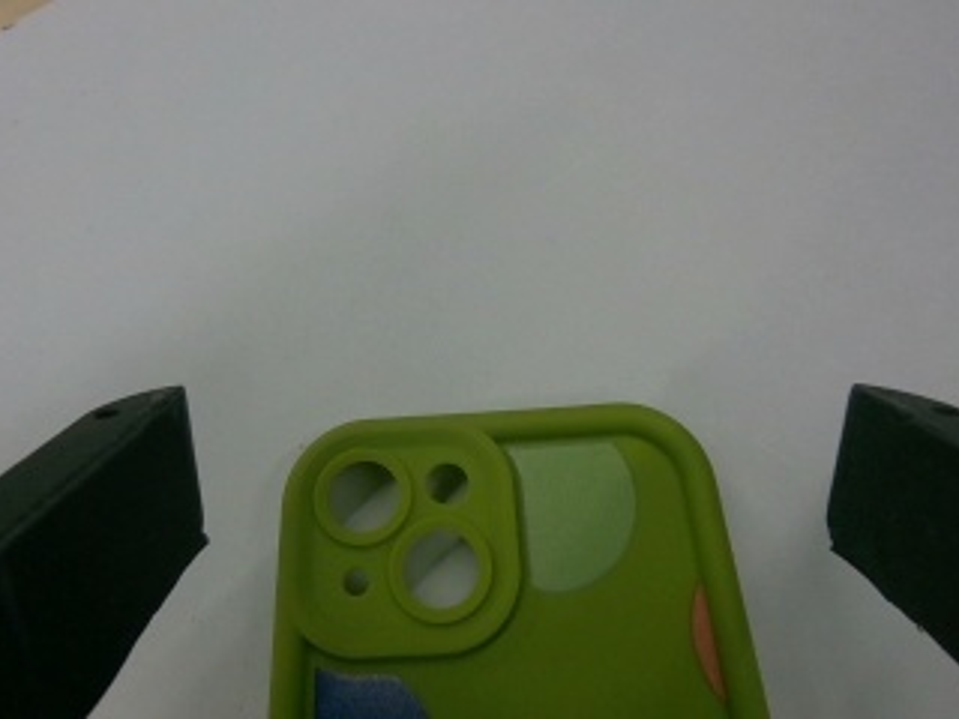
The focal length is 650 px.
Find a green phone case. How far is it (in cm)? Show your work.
Pixel: (507, 585)
Endpoints: (280, 561), (732, 561)
Size in the image = 732 - 280 = 452 px
Actual size ~ 7.7 cm
Distance = focal length * actual size / size in the image = 650 * 7.7 / 452 = 11.1 cm
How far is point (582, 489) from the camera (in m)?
0.118
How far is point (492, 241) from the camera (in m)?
0.160
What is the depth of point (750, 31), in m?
0.185
